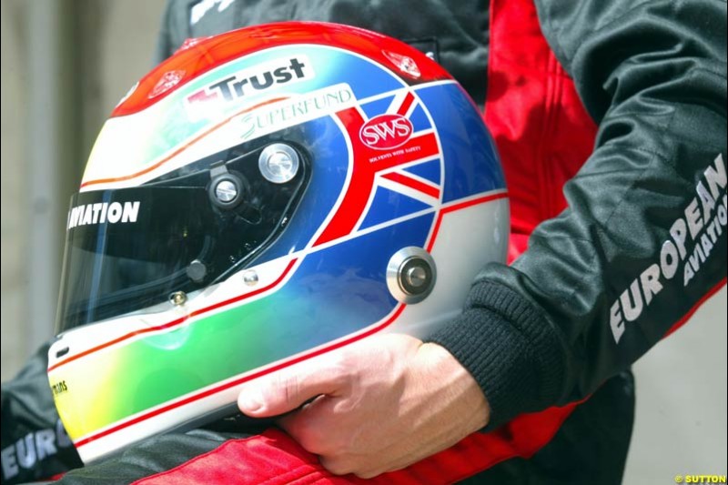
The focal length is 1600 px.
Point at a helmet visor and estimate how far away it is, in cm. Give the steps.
Pixel: (133, 251)
Edge pixels: (60, 293), (209, 206)
Size in the image = sqrt((209 - 60)^2 + (293 - 206)^2) = 173 px
Real size: about 11.7 cm
Depth = focal length * real size / size in the image = 1600 * 11.7 / 173 = 108.2 cm
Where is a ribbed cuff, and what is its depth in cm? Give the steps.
Pixel: (505, 350)
Edge pixels: (470, 292), (541, 409)
Size in the image = sqrt((541 - 470)^2 + (409 - 292)^2) = 137 px
Real size: about 8.9 cm
Depth = focal length * real size / size in the image = 1600 * 8.9 / 137 = 103.9 cm
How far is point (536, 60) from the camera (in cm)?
119.6
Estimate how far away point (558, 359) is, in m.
1.041
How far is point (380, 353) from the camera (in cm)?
103.5
